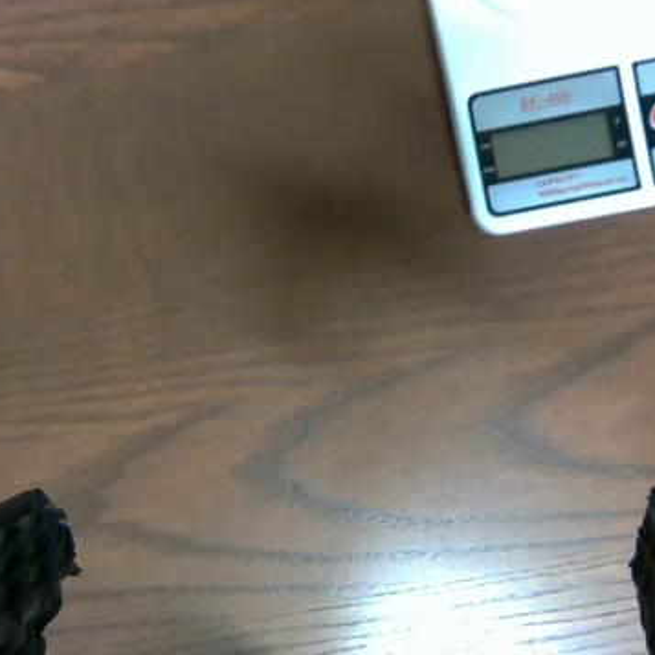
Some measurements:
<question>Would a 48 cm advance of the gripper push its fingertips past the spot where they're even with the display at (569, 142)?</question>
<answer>Yes.</answer>
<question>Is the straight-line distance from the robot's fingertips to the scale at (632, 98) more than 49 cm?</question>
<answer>No.</answer>
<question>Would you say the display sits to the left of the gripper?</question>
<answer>No.</answer>
